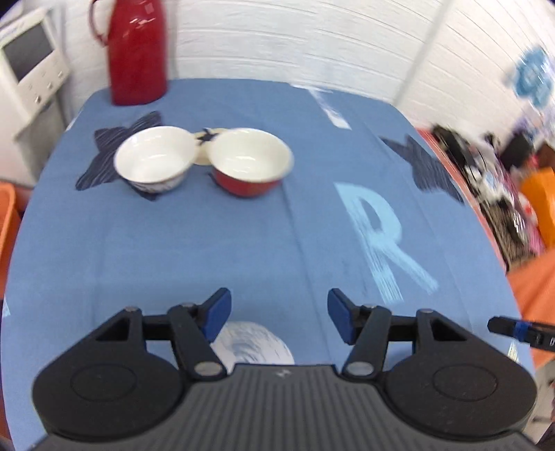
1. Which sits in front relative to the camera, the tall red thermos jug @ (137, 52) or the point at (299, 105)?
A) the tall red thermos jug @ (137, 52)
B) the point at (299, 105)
A) the tall red thermos jug @ (137, 52)
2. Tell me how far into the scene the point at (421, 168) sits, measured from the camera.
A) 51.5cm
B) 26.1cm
A) 51.5cm
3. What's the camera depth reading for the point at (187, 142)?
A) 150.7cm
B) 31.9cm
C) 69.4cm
B) 31.9cm
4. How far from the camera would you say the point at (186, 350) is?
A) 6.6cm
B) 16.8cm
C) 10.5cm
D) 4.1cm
A) 6.6cm
